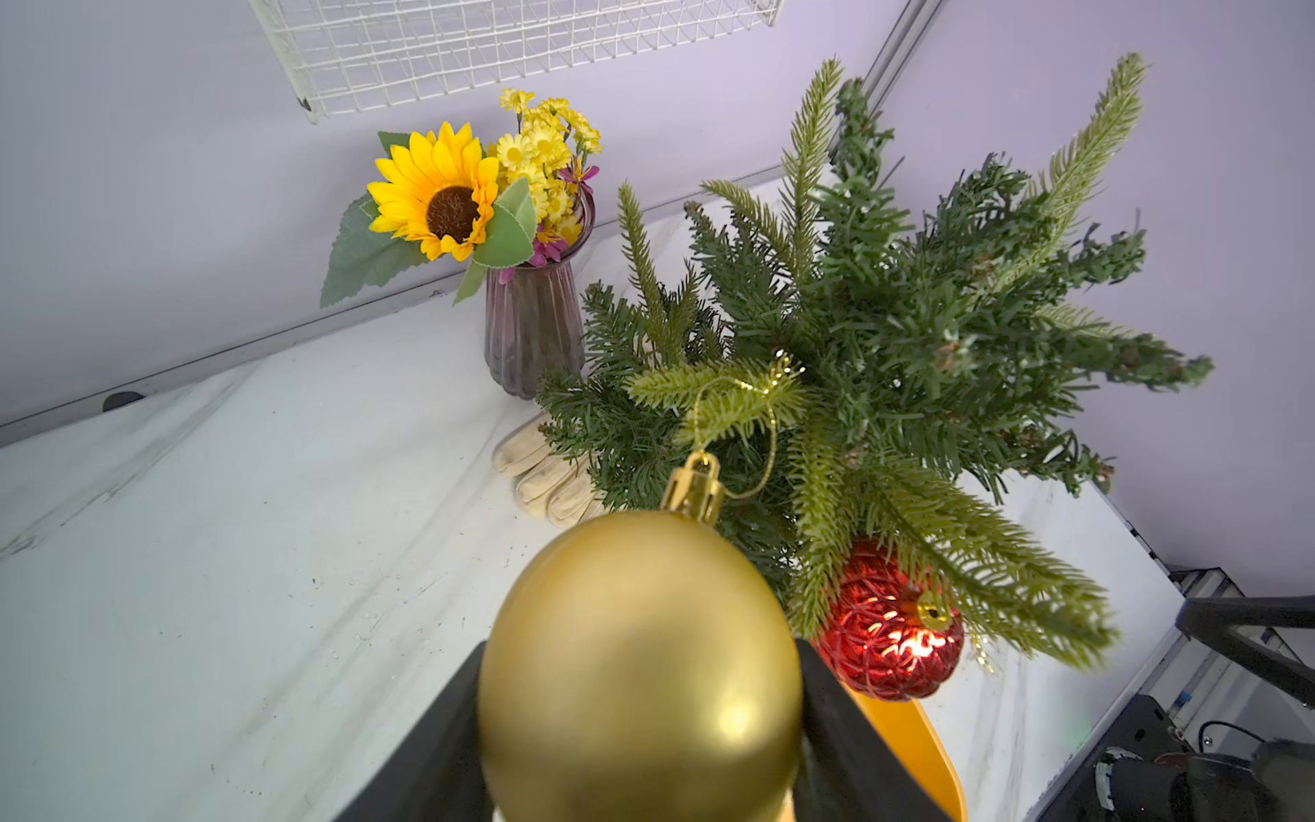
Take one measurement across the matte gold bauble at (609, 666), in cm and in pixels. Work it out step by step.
Physical span ≈ 5.1 cm
Edge pixels: (482, 666), (798, 666)
Apparent span = 798 − 482 = 316 px
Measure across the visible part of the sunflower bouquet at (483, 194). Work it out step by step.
Physical span ≈ 17.8 cm
Edge pixels: (333, 245), (589, 159)
Apparent span = √((589 − 333)² + (245 − 159)²) = 270 px
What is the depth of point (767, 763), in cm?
6.7
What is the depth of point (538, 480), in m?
0.453
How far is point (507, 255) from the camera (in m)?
0.260
